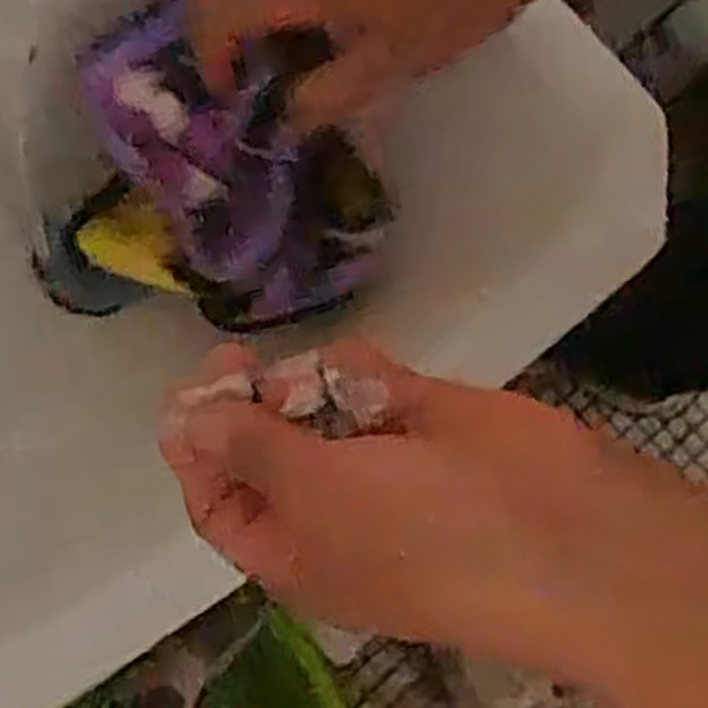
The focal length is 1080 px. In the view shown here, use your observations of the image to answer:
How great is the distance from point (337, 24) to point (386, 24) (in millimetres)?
20

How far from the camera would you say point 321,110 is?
1.440ft

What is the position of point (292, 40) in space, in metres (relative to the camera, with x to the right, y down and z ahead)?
(-0.025, -0.127, 0.430)

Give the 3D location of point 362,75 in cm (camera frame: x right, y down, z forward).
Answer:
(0.3, -11.3, 43.6)

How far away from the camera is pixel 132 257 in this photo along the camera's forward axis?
1.718ft

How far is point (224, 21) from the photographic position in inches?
17.68

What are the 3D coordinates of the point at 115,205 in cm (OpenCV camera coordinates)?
(-11.8, -7.3, 51.8)

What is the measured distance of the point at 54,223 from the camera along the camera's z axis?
1.685 ft

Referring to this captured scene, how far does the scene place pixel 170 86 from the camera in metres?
0.440

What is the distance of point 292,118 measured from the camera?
17.24 inches

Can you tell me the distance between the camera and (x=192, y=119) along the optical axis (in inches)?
16.80

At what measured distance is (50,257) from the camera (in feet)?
1.692

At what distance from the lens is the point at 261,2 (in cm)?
44.9
